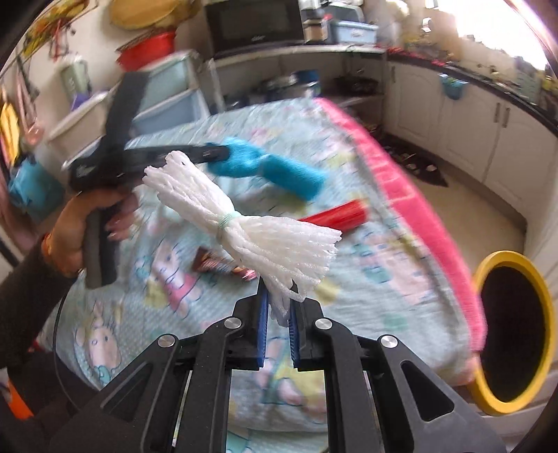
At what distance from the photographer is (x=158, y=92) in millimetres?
631

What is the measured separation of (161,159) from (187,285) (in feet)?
0.464

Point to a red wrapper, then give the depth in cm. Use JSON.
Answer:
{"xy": [338, 214], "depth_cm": 23.2}

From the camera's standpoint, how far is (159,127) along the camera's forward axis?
0.721m

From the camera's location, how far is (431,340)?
0.136m

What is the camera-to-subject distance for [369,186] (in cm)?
28.9

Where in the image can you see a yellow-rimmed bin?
(488, 272)

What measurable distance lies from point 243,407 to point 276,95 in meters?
1.168

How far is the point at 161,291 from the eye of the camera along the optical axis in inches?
8.78

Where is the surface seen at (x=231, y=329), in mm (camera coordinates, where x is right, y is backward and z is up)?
(-17, -73, -38)

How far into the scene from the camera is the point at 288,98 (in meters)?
0.926

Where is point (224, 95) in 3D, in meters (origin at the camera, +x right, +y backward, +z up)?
(-0.298, -1.015, 0.752)

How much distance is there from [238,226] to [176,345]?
2.90 inches

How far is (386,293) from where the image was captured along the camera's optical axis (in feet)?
0.603

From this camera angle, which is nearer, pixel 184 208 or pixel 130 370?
pixel 130 370

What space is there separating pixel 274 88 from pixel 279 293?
115.3 centimetres

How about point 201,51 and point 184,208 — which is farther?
point 201,51

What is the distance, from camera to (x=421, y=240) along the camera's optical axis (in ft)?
0.690

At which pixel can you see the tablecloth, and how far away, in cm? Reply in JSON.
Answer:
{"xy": [366, 272], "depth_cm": 20.5}

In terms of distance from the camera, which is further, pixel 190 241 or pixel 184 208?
pixel 190 241

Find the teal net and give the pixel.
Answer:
[276,171]

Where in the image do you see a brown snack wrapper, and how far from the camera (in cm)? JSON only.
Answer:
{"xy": [216, 265], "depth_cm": 22.7}
